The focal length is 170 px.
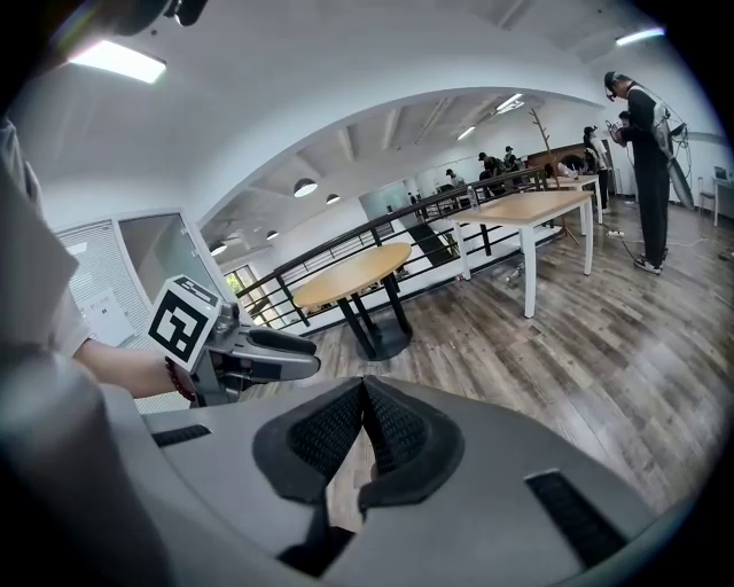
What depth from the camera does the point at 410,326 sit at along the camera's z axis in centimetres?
158.7

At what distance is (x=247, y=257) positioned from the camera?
21.079 feet

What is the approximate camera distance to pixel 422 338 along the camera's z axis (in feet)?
4.571

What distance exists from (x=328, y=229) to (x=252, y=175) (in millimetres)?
5360

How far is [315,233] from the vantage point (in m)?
6.881

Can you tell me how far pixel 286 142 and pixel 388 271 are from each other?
185.4 cm

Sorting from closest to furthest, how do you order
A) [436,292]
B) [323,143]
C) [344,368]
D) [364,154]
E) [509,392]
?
[509,392]
[344,368]
[436,292]
[323,143]
[364,154]

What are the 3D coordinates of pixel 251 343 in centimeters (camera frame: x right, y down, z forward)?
(-13.3, 6.3, 17.8)

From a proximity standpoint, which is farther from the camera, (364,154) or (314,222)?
(314,222)

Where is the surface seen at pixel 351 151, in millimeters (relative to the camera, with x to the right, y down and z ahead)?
(-472, -4685, 4981)

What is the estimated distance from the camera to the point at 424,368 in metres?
1.128

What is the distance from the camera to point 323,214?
6.716 m

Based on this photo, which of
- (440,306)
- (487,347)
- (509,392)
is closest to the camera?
(509,392)

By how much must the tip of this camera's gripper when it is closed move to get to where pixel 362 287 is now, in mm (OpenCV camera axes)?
(-6, -67, 803)

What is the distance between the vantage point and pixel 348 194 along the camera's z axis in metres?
6.335

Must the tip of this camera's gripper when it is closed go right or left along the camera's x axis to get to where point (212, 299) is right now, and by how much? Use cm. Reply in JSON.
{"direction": "left", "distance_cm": 16.5}

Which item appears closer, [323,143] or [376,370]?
[376,370]

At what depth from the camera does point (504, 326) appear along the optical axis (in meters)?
1.089

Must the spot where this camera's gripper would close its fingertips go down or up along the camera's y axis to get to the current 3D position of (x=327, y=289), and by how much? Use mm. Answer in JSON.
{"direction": "up", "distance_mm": 55}

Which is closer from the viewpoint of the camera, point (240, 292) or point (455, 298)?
point (455, 298)

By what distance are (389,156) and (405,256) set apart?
22.973 ft

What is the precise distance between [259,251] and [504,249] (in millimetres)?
8347

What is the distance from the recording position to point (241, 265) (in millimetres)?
6108

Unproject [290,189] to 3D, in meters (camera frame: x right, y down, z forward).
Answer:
(-2.738, -3.672, 5.574)

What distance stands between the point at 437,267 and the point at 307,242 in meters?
6.086

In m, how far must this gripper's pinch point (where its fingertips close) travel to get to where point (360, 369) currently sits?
1.414

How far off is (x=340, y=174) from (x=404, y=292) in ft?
20.158
